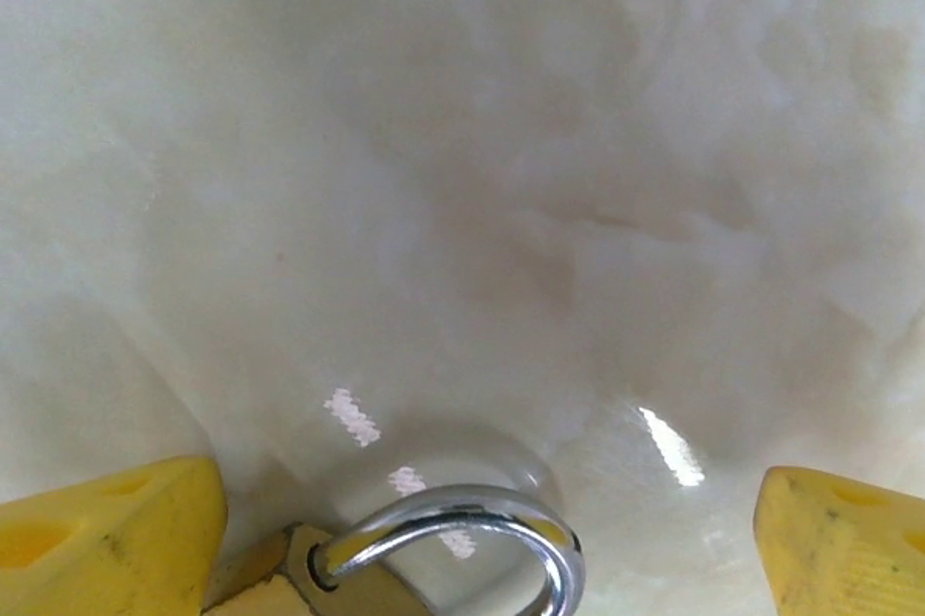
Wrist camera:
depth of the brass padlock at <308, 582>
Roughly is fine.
Maybe 91 mm.
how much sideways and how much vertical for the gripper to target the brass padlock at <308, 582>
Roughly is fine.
Move 28 mm to the left and 11 mm down.
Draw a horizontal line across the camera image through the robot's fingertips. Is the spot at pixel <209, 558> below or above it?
The spot at pixel <209, 558> appears below the robot's fingertips in the camera image.
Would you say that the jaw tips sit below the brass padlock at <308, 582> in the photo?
No.
